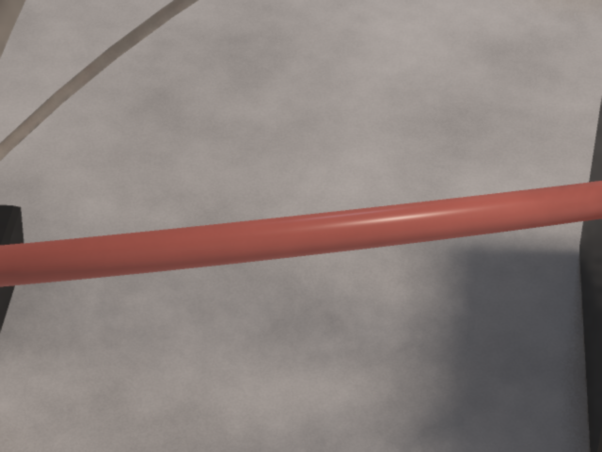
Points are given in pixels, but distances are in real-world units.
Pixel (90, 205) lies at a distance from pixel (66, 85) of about 3.6 in.
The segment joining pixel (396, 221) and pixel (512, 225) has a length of 1.4 in.
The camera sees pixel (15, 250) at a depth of 18.8 in.
